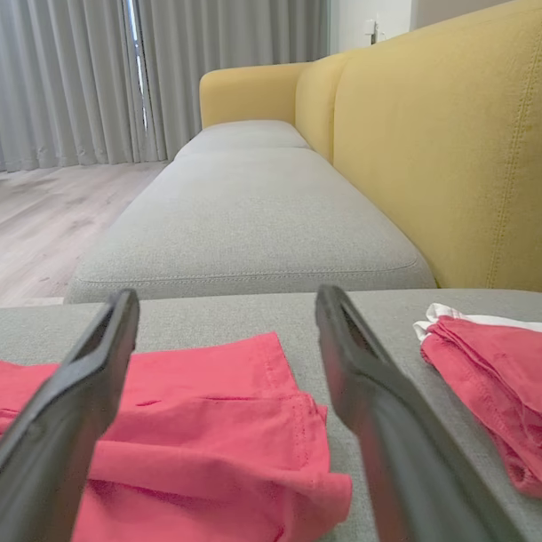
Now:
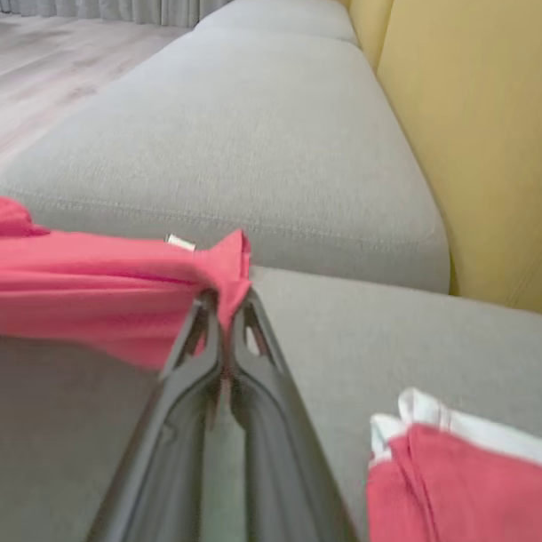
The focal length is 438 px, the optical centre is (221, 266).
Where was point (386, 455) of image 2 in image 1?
[427, 335]
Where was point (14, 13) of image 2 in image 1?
[1, 171]
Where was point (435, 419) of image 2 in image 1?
[450, 314]
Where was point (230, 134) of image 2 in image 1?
[245, 218]
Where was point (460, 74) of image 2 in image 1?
[403, 150]
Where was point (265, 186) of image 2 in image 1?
[284, 246]
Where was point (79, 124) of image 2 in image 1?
[125, 230]
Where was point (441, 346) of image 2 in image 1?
hidden
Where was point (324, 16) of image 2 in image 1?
[278, 132]
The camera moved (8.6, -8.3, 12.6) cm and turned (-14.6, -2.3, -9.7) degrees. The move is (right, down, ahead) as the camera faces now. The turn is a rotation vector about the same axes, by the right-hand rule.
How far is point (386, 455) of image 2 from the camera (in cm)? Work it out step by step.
In image 1: (427, 335)
Lens distortion: small
Without the rotation = (427, 335) rotated by (14.6, 2.3, 9.7) degrees = (440, 259)
Shift in y = 259 - 455 = -196 px
Pixels from centre = 259 - 266 = -7 px
Depth = (focal length * move down - pixels from centre * move ahead) / shift = (438 * (-8.3) - (-7) * 12.6) / (-196) = (-3635.4 - (-88.2)) / (-196) = -3547.2 / (-196) = 18.1 cm
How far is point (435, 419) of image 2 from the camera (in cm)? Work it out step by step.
In image 1: (450, 314)
Lens distortion: small
Without the rotation = (450, 314) rotated by (14.6, 2.3, 9.7) degrees = (469, 242)
Shift in y = 242 - 419 = -177 px
Pixels from centre = 242 - 266 = -24 px
Depth = (focal length * move down - pixels from centre * move ahead) / shift = (438 * (-8.3) - (-24) * 12.6) / (-177) = (-3635.4 - (-302.4)) / (-177) = -3333 / (-177) = 18.8 cm
